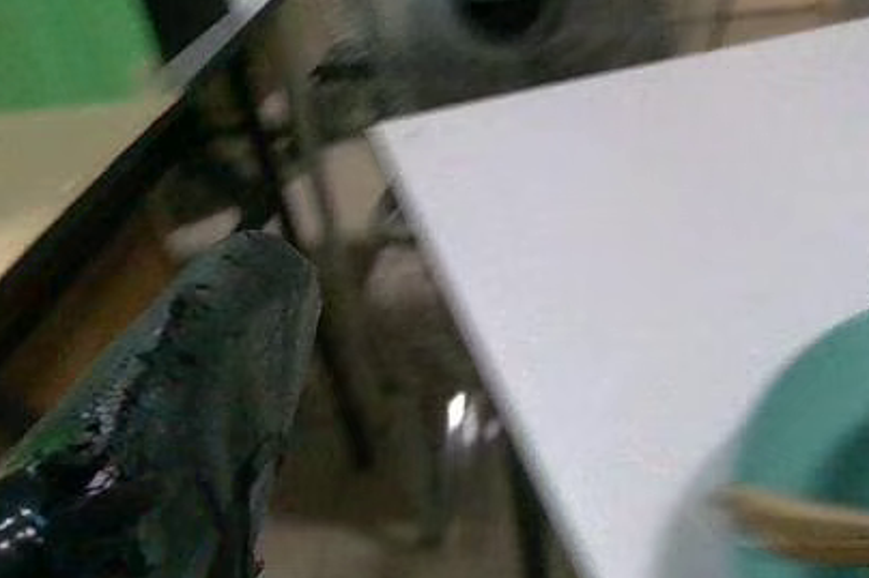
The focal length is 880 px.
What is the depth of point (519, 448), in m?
0.306
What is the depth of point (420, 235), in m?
0.454
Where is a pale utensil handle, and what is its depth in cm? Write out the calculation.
Location: (833, 525)
Opposite edges: (822, 564), (832, 507)
Size in the image = √((832 - 822)² + (564 - 507)²) = 58 px
True size ≈ 1.4 cm
Distance from the camera = focal length × true size / size in the image = 880 × 1.4 / 58 = 21.2 cm
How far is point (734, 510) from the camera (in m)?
0.228
